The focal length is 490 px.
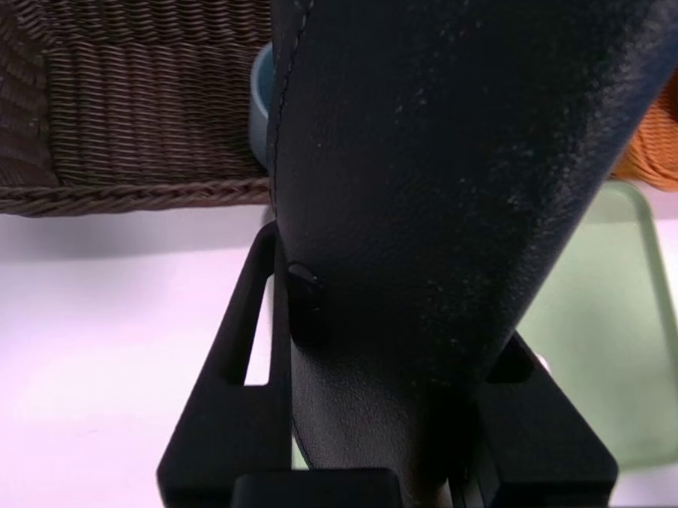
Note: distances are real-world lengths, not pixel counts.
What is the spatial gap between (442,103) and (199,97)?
38.3 centimetres

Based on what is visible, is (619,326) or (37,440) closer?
(37,440)

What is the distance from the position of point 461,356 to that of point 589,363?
446 millimetres

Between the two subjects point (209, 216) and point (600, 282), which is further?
point (600, 282)

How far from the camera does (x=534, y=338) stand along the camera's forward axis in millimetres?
448

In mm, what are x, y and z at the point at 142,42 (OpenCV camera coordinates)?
(-166, -179, 397)

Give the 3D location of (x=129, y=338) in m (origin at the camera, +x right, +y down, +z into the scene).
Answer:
(-0.160, 0.065, 0.361)

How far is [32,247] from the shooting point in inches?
14.02

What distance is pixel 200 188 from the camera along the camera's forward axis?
0.971 ft

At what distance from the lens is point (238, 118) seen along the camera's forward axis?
40.7cm

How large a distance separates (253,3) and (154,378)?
1.010 ft

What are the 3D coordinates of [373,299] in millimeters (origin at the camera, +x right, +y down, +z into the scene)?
(6, 8, 84)

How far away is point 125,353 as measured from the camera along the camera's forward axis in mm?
358

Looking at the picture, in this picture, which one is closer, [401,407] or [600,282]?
[401,407]

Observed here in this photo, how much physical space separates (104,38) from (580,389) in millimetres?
514

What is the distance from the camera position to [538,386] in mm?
82

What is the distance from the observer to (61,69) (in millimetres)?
375

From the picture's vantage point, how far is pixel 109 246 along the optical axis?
1.216 feet

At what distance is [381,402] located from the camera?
92mm

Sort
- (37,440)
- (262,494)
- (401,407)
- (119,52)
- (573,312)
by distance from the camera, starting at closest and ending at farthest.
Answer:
(262,494), (401,407), (37,440), (119,52), (573,312)

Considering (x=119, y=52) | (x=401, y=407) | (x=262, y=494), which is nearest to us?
(x=262, y=494)

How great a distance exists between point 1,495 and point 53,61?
1.072 feet

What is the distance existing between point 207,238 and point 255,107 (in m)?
0.127
